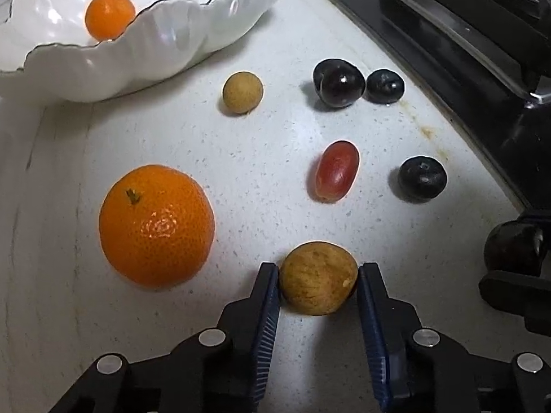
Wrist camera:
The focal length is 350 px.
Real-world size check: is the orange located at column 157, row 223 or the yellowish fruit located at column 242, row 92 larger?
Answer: orange
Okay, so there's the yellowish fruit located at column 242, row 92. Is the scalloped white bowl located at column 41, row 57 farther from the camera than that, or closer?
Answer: closer
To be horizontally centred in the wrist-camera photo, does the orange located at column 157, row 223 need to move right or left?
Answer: right
